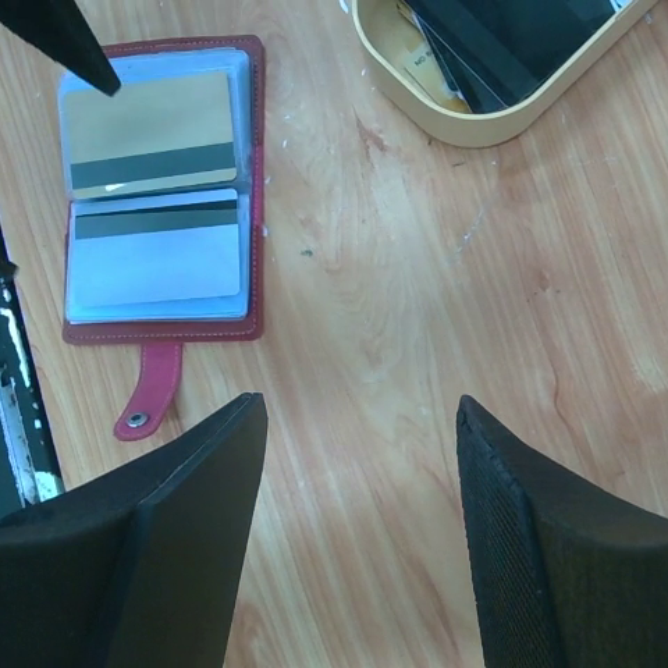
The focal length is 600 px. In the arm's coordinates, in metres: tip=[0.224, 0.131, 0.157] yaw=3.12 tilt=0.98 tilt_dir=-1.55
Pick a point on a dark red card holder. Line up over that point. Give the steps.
Dark red card holder: at (160, 337)
Spot straight below the gripper: (383, 403)
Error right in the image ≈ -0.113 m
Error up in the image ≈ 0.032 m
Image right, in the arm's axes = (cos(yaw), sin(yaw)) = (cos(3.12), sin(3.12)) = (-1.000, 0.022)
Image up, in the arm's axes = (-sin(yaw), cos(yaw)) = (-0.022, -1.000)
Move = error right * image right + error up * image up = -0.113 * (-1.000, 0.022) + 0.032 * (-0.022, -1.000) = (0.112, -0.034) m
New position = tip + move = (0.224, 0.131) + (0.112, -0.034) = (0.336, 0.097) m
Length of the move = sqrt(0.112^2 + (-0.034)^2) = 0.117 m
Lined up before the move (within 0.02 m)? 0.117 >= 0.02, so no
